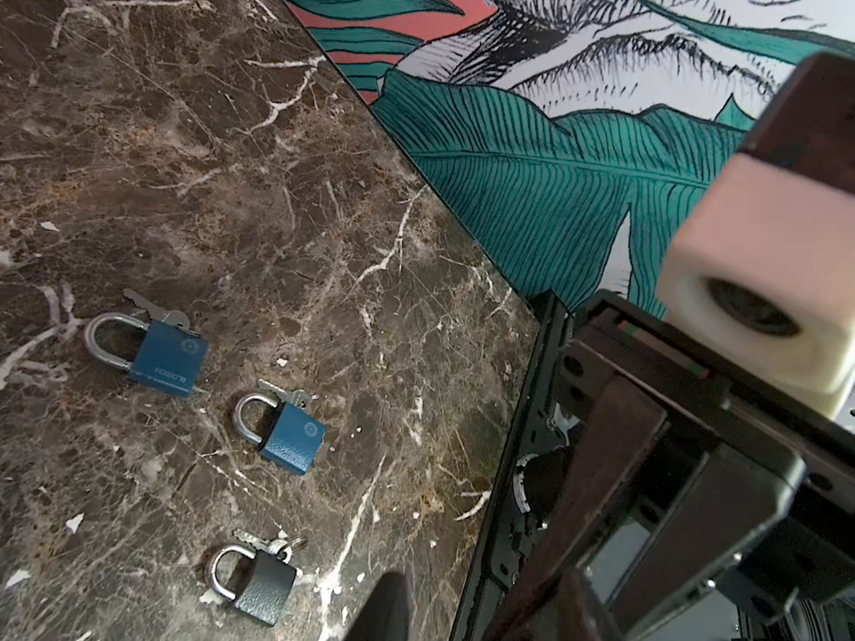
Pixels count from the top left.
(1) If the camera pans right, will the blue lock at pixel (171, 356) drift toward the middle of the frame?
Solution: No
(2) If the camera were rotated 180 degrees about its viewing axis, would the blue lock appear to the right of the gripper?
Solution: Yes
(3) If you pan a magnifier upward starting at the photo's bottom edge, which of the blue lock or the padlock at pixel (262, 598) does it pass over first?
Solution: The padlock
(4) Printing this photo line by line beginning at the top, would the padlock start printing earlier than the blue lock?
Solution: No
